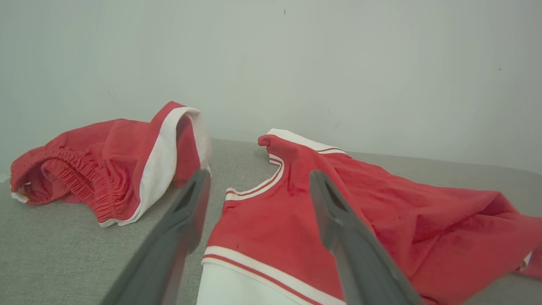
how about the shirt at x=384, y=217, is it farther than 0.2 meters from the camera
Return a boolean.
Answer:
true
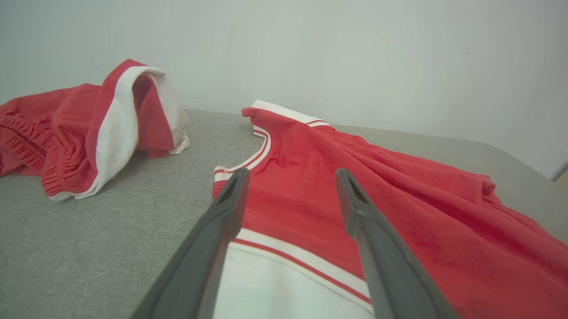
how about the surface at x=424, y=45, is it farther than 0.4 meters from the camera
Return a boolean.
Answer:
true
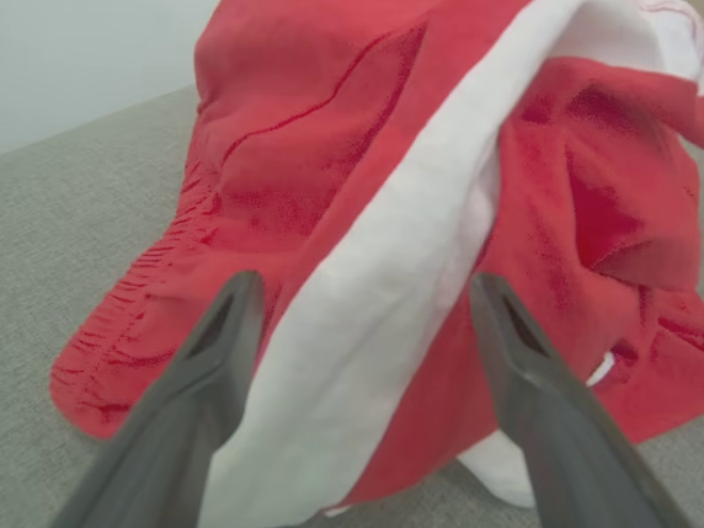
how about the surface at x=51, y=139, is it farther than 0.81 meters from the camera
Return a boolean.
Answer:
false
